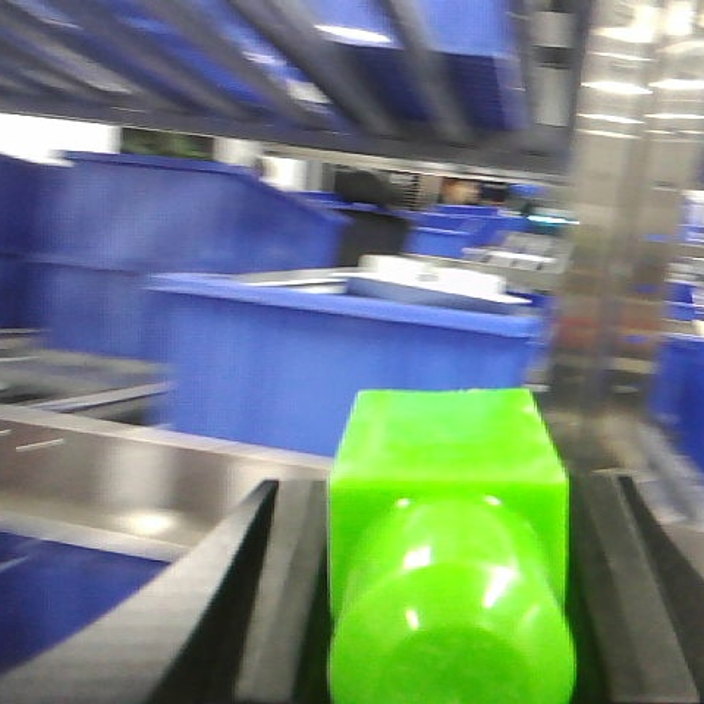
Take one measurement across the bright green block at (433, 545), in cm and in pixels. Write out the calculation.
Physical size ~ 3.1 cm
Endpoints: (329, 545), (568, 545)
Apparent size = 568 - 329 = 239 px
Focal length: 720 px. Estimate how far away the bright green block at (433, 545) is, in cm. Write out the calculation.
Distance = focal length * physical size / apparent size = 720 * 3.1 / 239 = 9.3 cm
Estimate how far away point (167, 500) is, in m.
0.67
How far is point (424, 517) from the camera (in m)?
0.09
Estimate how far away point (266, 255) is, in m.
1.17
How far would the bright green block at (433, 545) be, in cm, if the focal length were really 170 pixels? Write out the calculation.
Distance = focal length * physical size / apparent size = 170 * 3.1 / 239 = 2.2 cm
